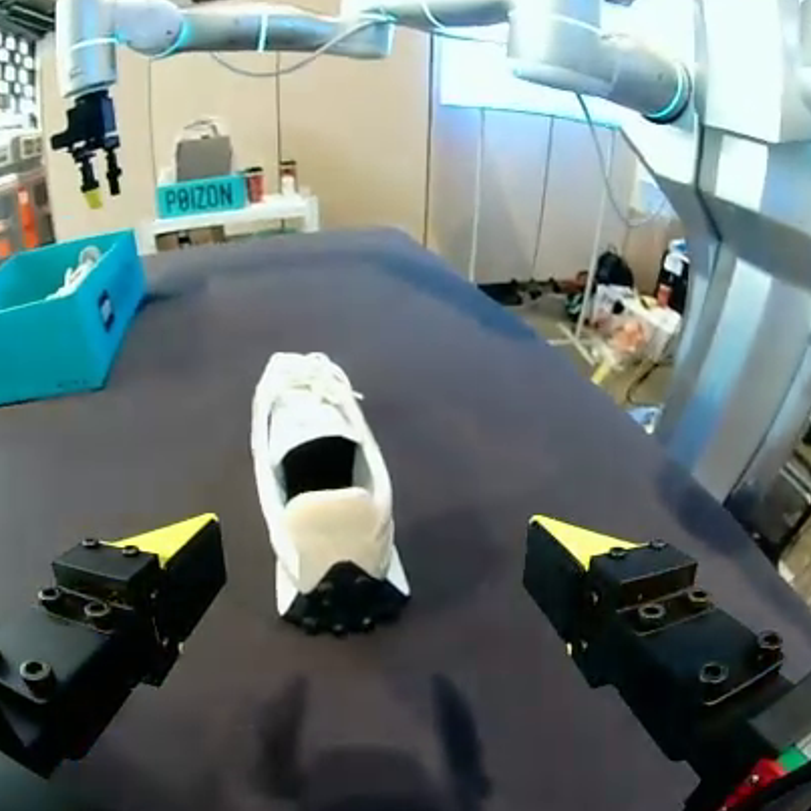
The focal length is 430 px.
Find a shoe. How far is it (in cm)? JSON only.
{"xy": [343, 568], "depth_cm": 21.5}
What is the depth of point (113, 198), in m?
2.081
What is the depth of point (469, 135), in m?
2.154
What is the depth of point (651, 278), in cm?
253.5
